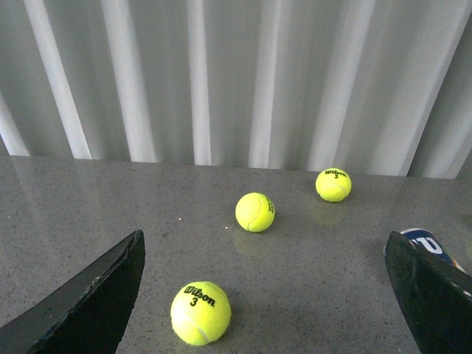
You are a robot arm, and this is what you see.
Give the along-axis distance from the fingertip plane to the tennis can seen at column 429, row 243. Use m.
The tennis can seen at column 429, row 243: 0.221 m.
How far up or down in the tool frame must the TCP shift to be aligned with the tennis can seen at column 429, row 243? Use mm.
It's 199 mm down in the gripper's frame.
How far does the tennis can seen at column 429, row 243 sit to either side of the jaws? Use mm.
About 253 mm right.
